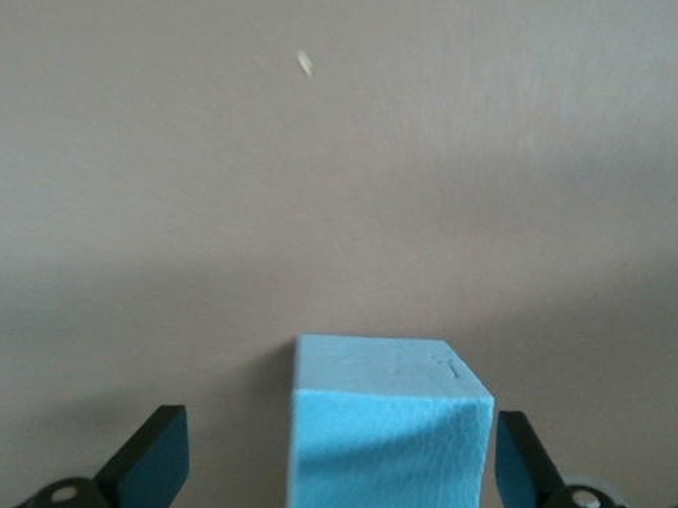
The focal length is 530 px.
In camera coordinates, the blue block has a depth of 15 centimetres.
Compared with the jaws, the blue block is off to the right.
